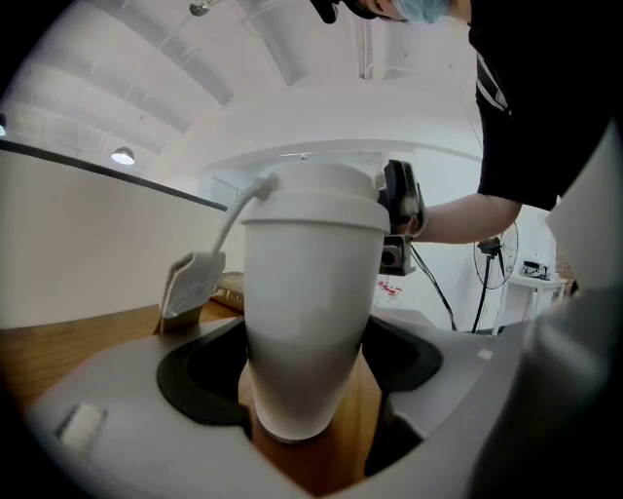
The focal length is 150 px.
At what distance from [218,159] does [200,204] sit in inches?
95.88

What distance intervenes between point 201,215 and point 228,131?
109.34 inches

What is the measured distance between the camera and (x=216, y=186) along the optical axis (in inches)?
120.26

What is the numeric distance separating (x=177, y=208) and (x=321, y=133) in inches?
74.13

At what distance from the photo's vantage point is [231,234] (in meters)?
0.489

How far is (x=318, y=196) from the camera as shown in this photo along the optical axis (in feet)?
0.156

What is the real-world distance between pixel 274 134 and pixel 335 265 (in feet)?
7.668

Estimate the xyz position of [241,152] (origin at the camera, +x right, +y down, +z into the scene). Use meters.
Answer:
(-0.997, -1.418, 1.864)

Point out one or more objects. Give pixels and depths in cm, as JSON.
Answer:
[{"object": "white bottle", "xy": [306, 313], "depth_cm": 5.2}]

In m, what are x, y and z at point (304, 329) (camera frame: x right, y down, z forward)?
(-0.002, 0.032, 0.052)

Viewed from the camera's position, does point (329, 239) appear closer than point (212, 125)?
Yes

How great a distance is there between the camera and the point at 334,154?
3.244 meters

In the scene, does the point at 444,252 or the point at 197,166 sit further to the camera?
the point at 197,166

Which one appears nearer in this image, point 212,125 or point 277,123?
point 277,123

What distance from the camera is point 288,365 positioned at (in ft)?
0.179

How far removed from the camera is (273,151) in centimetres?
180.2

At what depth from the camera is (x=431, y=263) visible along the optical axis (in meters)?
1.250

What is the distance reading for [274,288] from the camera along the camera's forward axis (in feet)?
0.174
